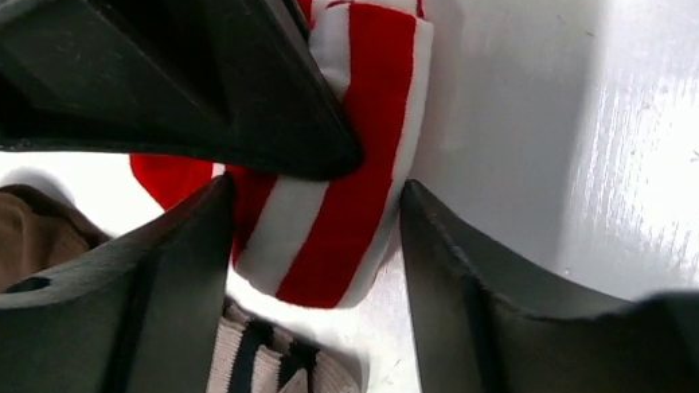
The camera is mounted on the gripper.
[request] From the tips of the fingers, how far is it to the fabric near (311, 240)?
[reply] 1.9 cm
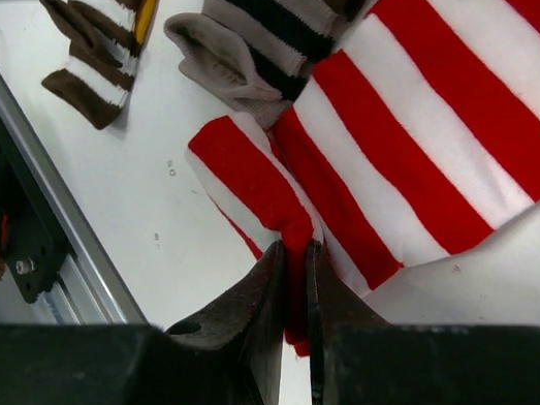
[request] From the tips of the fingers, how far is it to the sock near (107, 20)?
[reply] 17.8 cm
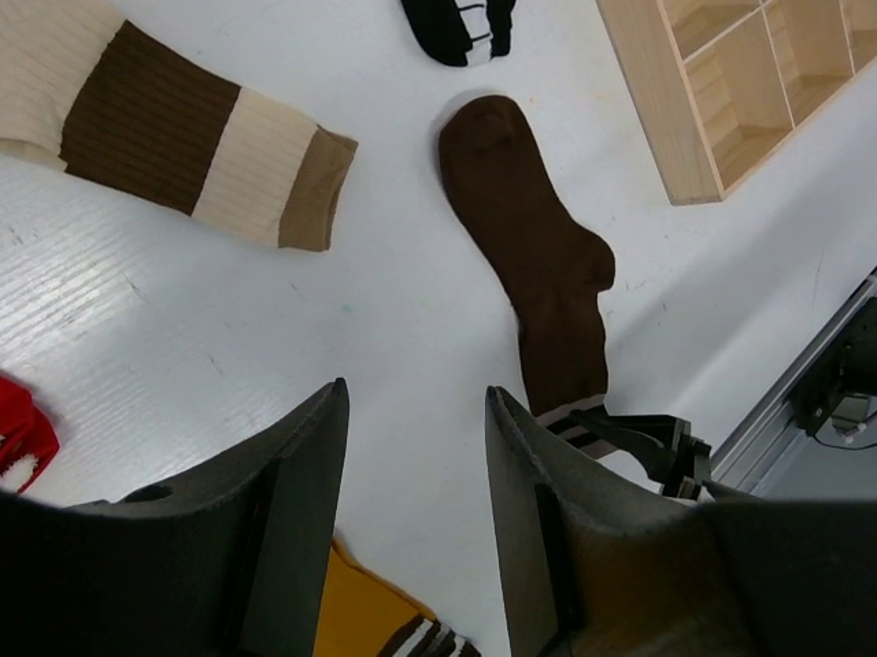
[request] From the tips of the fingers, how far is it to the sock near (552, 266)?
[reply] 29.5 cm
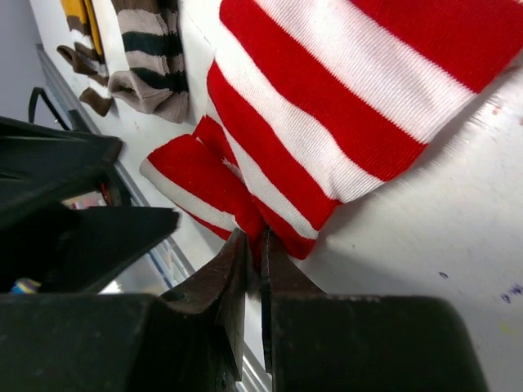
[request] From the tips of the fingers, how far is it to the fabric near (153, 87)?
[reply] 9.8 cm
